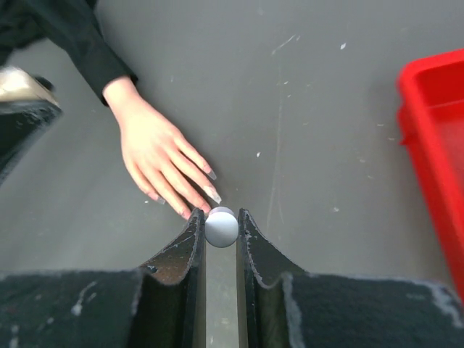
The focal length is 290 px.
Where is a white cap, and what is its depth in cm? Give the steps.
Pixel: (221, 225)
Edge pixels: (205, 227), (238, 227)
Span in the image = 238 - 205 = 33 px
Physical span: about 1.4 cm
Distance from the camera = focal length * physical span / span in the image = 290 * 1.4 / 33 = 12.3 cm
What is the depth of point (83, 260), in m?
0.376
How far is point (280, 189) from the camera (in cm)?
34.4
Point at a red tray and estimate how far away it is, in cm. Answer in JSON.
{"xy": [431, 83], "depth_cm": 28.6}
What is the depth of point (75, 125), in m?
0.445
